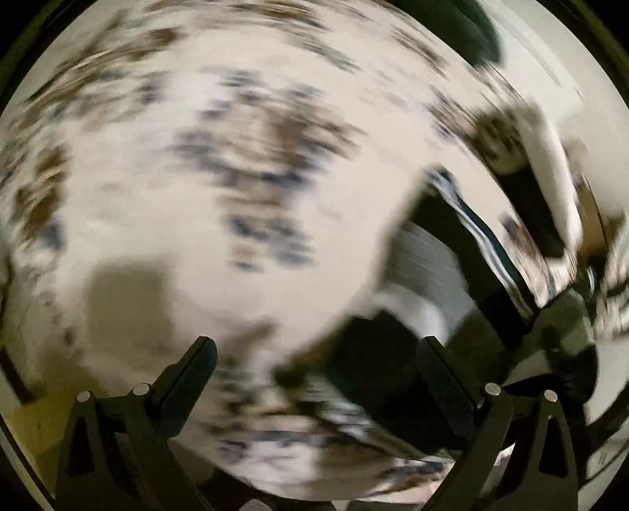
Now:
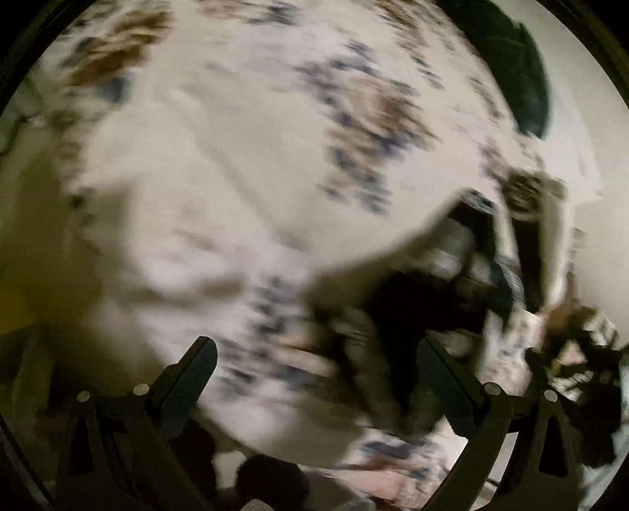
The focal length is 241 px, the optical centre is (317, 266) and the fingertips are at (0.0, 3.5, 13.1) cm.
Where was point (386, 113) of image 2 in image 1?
[282, 141]
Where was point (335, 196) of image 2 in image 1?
[248, 267]
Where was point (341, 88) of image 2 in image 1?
[220, 142]
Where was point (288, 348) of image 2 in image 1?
[262, 416]
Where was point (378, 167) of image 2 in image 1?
[286, 212]
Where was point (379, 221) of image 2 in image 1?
[306, 273]
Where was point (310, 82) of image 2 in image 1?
[186, 156]
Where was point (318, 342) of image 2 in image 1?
[290, 404]
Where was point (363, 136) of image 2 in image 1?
[258, 184]
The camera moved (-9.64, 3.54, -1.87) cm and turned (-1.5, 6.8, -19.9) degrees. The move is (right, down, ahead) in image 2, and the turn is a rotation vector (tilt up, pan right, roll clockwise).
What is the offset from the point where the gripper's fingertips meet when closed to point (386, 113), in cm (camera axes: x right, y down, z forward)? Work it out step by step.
Same point in image 1: (282, 141)
Lens distortion: too large to triangulate
Estimated depth ~ 23.7 cm
Right of the camera ~ 8.2 cm
Down from the camera ~ -18.1 cm
From the fingertips = (right, down, depth) - fingertips = (8.2, -18.1, 23.7) - (0.0, 3.5, 13.1) = (8.2, -21.6, 10.6) cm
If I closed now, would that point be between the fingertips? no
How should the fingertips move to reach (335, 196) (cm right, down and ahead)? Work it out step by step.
Same point in image 1: (248, 267)
Lens distortion: small
With the camera's turn undone = (248, 267) rotated by (1.5, -6.8, 19.9) degrees = (221, 231)
Parallax in x = 221 - 335 = -114 px
Pixels from centre = 221 - 317 = -96 px
Depth = (focal length * move right - pixels from centre * move ahead) / parallax = (241 * (-9.64) - (-96) * (-1.87)) / (-114) = (-2323.24 - 179.52) / (-114) = -2502.76 / (-114) = 22.0 cm
Right of the camera ~ 1.7 cm
Down from the camera ~ -6.5 cm
From the fingertips = (right, down, depth) - fingertips = (1.7, -6.5, 22.0) - (0.0, 3.5, 13.1) = (1.7, -10.0, 8.9) cm
If I closed now, would that point be between the fingertips? no
